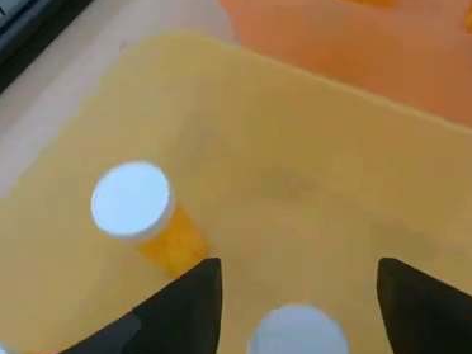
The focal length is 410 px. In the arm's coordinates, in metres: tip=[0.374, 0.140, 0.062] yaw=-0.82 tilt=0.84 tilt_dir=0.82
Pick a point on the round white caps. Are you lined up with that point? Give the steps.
Round white caps: pixel (131, 199)
Where the gripper would land if lowered straight down: (303, 329)
Gap right in the picture ≈ -0.053 m
Gap up in the picture ≈ 0.028 m
Picture right, in the arm's axes = (cos(yaw), sin(yaw)) = (cos(-0.82), sin(-0.82)) = (0.682, -0.731)
Picture up, in the arm's axes = (-sin(yaw), cos(yaw)) = (0.731, 0.682)
Move = gap right × picture right + gap up × picture up = -0.053 × (0.682, -0.731) + 0.028 × (0.731, 0.682) = (-0.016, 0.058) m
Goal = tip + move = (0.374, 0.140) + (-0.016, 0.058) = (0.358, 0.198) m
Length of the move = √((-0.016)² + 0.058²) = 0.060 m
Lined up (within 0.02 m)? 0.060 ≥ 0.02, so no
